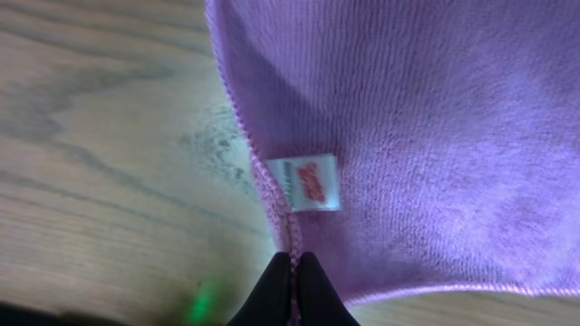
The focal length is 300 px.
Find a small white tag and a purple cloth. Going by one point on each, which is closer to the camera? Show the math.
Small white tag: pixel (304, 175), depth ≈ 12.0 cm
Purple cloth: pixel (420, 87), depth ≈ 10.0 cm
Comparison: 10.0 < 12.0
Closer to the camera: purple cloth
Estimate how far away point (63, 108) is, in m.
0.13
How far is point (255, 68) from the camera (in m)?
0.11
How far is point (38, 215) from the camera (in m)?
0.17
